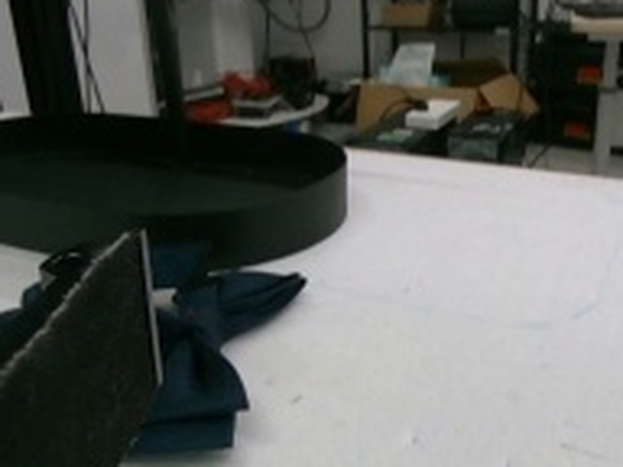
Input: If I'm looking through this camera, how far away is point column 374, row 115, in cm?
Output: Around 268.6 cm.
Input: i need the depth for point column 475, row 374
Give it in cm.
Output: Around 23.7 cm.
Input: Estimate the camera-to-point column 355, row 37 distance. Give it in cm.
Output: Around 352.7 cm.
